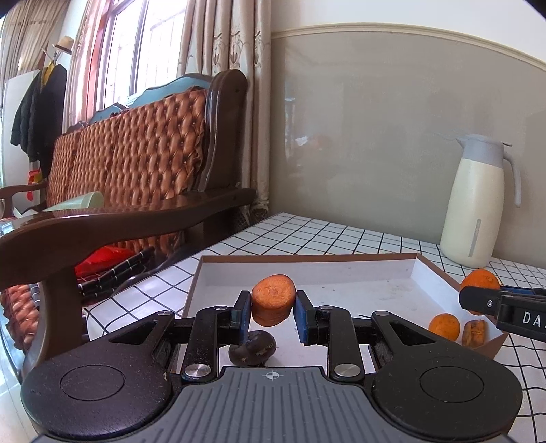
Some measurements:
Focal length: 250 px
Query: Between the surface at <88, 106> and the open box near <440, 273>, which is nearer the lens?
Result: open box near <440, 273>
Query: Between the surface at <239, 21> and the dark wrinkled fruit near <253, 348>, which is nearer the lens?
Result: dark wrinkled fruit near <253, 348>
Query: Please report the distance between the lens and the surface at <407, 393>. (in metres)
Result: 0.05
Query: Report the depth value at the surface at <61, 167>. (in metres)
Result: 1.10
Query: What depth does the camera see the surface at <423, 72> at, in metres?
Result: 0.45
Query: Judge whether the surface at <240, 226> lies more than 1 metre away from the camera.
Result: No.
